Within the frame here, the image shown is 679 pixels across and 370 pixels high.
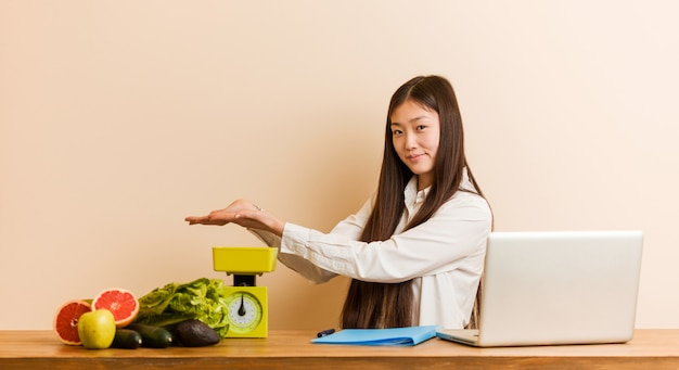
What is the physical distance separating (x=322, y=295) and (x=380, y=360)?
1.38 metres

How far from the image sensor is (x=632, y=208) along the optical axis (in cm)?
334

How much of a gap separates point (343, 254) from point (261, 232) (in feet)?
1.19

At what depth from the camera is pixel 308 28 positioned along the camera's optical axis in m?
3.25

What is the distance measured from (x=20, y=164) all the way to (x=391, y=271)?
1.54m

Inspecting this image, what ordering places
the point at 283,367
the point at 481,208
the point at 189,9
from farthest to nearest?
the point at 189,9
the point at 481,208
the point at 283,367

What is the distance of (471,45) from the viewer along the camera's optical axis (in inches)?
130

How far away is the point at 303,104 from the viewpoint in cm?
326

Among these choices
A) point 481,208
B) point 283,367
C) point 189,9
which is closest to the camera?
point 283,367

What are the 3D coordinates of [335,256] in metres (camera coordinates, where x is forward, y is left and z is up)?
(2.61, 0.01, -0.22)

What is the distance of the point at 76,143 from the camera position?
321cm

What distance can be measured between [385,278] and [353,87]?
947 mm

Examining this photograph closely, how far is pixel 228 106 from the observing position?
128 inches

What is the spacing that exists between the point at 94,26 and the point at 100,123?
37 centimetres

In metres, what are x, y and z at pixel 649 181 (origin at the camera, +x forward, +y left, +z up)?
(3.34, -1.23, 0.01)

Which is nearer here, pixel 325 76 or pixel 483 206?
pixel 483 206

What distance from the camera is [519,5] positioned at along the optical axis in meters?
3.30

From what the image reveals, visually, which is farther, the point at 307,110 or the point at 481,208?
the point at 307,110

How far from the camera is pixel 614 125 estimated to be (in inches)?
131

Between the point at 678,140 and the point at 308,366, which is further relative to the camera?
the point at 678,140

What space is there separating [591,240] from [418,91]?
0.98 m

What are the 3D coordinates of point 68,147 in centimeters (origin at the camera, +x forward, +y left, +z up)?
(321, 103, 14)

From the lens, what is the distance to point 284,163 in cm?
327
